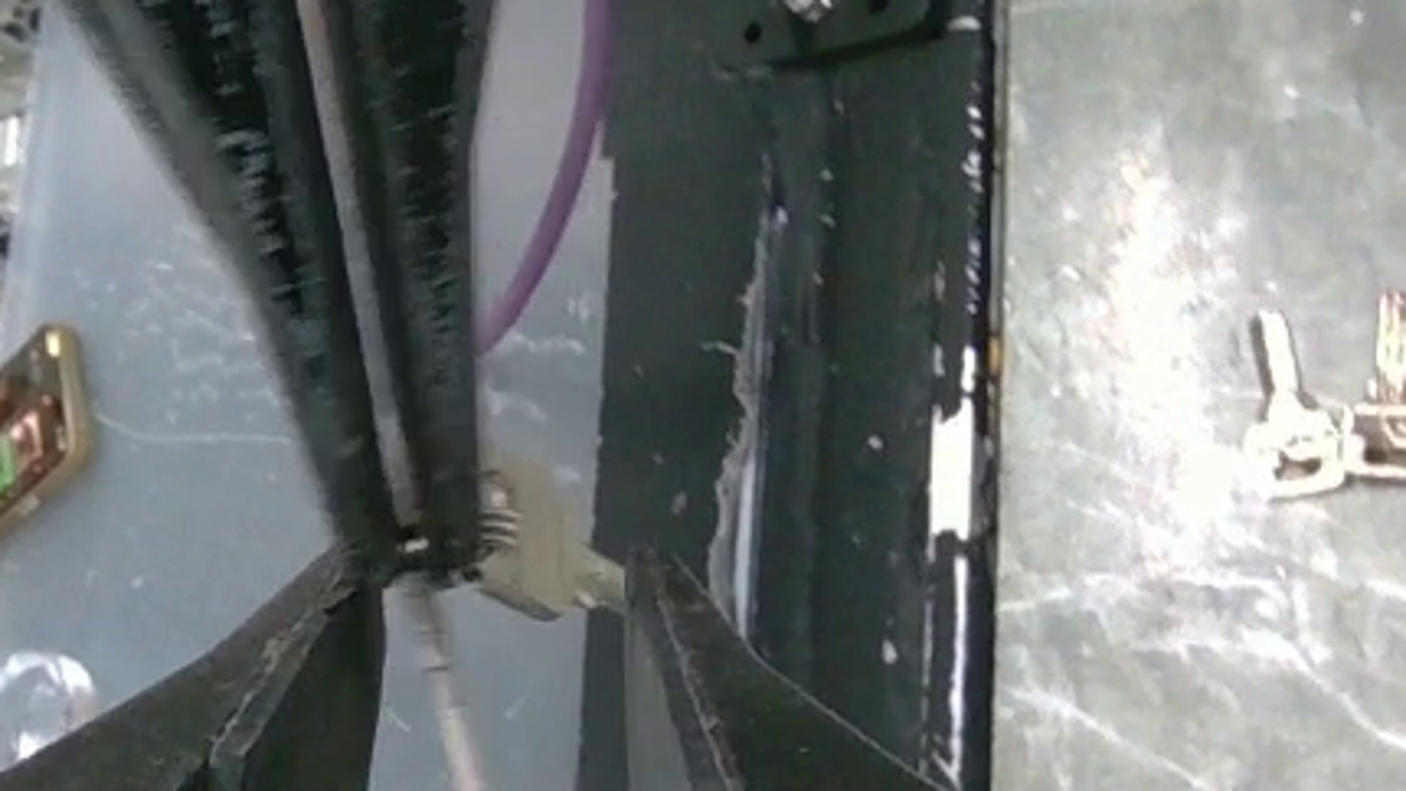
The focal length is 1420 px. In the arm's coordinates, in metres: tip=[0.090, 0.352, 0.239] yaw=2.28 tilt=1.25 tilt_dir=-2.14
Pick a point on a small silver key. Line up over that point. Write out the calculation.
Small silver key: at (1293, 446)
Where the gripper would land: (544, 584)
Gap right in the image ~ 0.028 m
Gap up in the image ~ 0.051 m
Image right, in the arm's axes = (cos(yaw), sin(yaw)) = (cos(2.28), sin(2.28)) = (-0.651, 0.759)
Image up, in the arm's axes = (-sin(yaw), cos(yaw)) = (-0.759, -0.651)
Move = gap right * image right + gap up * image up = 0.028 * (-0.651, 0.759) + 0.051 * (-0.759, -0.651) = (-0.057, -0.012) m
New position = tip + move = (0.090, 0.352) + (-0.057, -0.012) = (0.033, 0.340) m
Length of the move = sqrt((-0.057)**2 + (-0.012)**2) = 0.058 m
Lined up to begin with (within 0.02 m)? 0.058 >= 0.02, so no
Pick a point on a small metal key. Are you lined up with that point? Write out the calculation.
Small metal key: at (1397, 429)
Where the gripper would land: (544, 584)
Gap right in the image ~ 0.049 m
Gap up in the image ~ 0.052 m
Image right, in the arm's axes = (cos(yaw), sin(yaw)) = (cos(2.28), sin(2.28)) = (-0.651, 0.759)
Image up, in the arm's axes = (-sin(yaw), cos(yaw)) = (-0.759, -0.651)
Move = gap right * image right + gap up * image up = 0.049 * (-0.651, 0.759) + 0.052 * (-0.759, -0.651) = (-0.071, 0.003) m
New position = tip + move = (0.090, 0.352) + (-0.071, 0.003) = (0.019, 0.355) m
Length of the move = sqrt((-0.071)**2 + 0.003**2) = 0.071 m
Lined up (within 0.02 m)? 0.071 >= 0.02, so no
